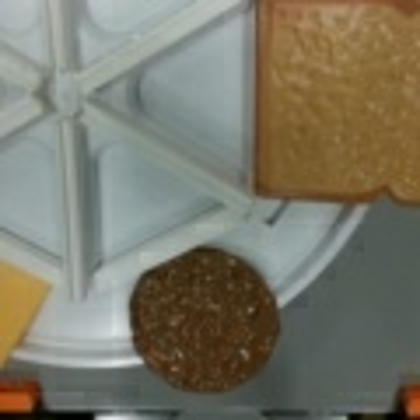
> In a horizontally flipped copy of this photo, is the patty to the left or right of the cheese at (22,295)?
Left.
> In a left-right flipped copy of this picture, which side would the toast be on relative to the patty, left or right?
Left.
> Printed on a clear overhead transparency and flipped over, which side of the cheese would the toast show up on, left or right?
Left.
